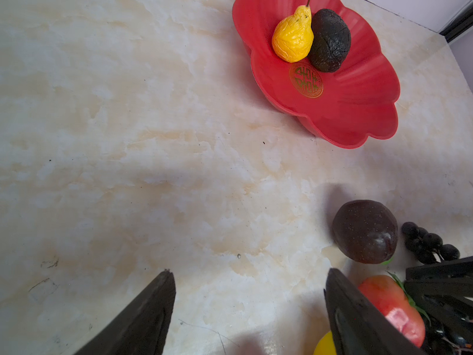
Tell me which is closer to the gripper's fingertips, the avocado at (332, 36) or the dark wrinkled fruit at (364, 224).
A: the avocado B: the dark wrinkled fruit
B

Would the fingertips overshoot the level of the fruit bowl at (342, 104) were the gripper moved 61 centimeters forward along its axis?
A: Yes B: No
A

Are the jaws located left of the fruit bowl at (342, 104) in this frame?
A: No B: Yes
B

For moving the avocado to the fruit bowl at (342, 104), state the direction in the image: up or down.
A: down B: up
A

